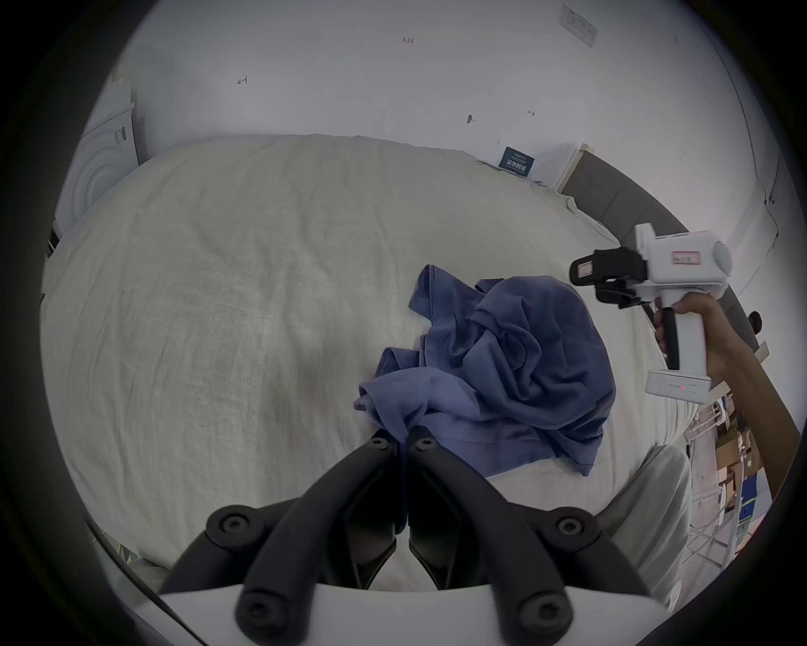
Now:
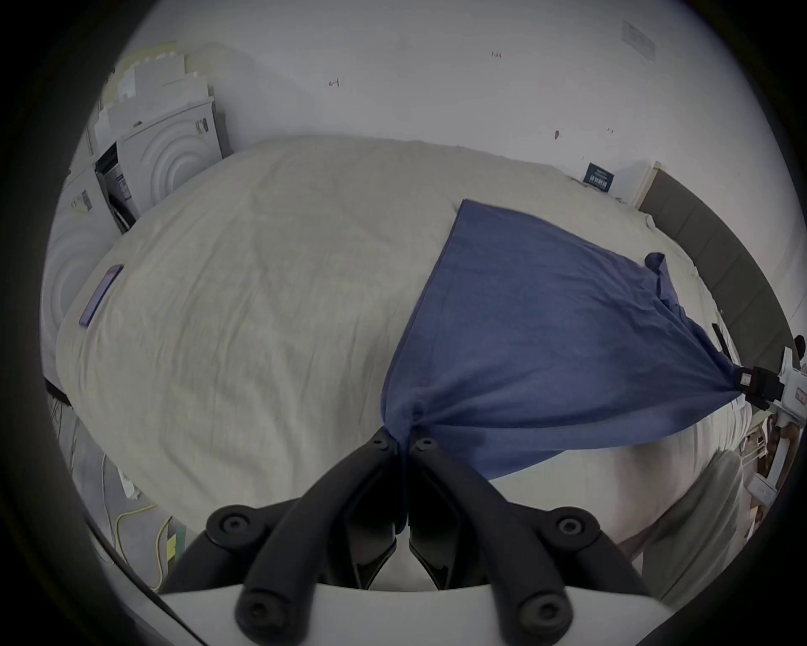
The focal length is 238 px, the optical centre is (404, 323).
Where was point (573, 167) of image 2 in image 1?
[488, 152]
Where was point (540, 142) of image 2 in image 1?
[451, 128]
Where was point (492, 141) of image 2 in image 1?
[398, 130]
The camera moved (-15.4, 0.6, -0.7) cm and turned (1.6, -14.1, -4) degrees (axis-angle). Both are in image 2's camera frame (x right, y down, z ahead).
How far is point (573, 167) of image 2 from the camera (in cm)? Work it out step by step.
Same point in image 1: (488, 152)
Lens distortion: too large to triangulate
Depth by eye ≈ 78.1 cm
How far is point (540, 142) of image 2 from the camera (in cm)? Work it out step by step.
Same point in image 1: (451, 128)
Lens distortion: too large to triangulate
Depth by eye ≈ 74.0 cm
